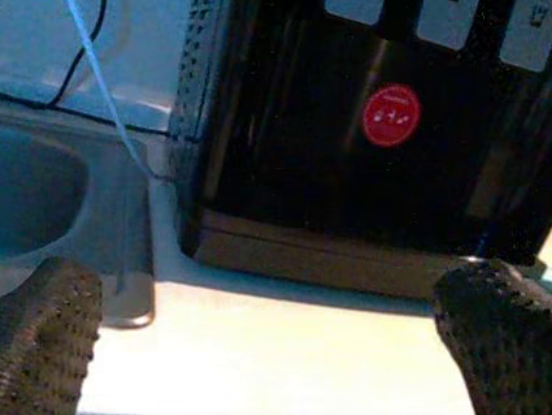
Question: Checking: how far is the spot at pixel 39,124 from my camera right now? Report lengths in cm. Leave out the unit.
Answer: 60.2

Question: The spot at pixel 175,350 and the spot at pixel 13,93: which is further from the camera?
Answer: spot at pixel 13,93

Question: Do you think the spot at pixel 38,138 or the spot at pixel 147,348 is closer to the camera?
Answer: spot at pixel 147,348

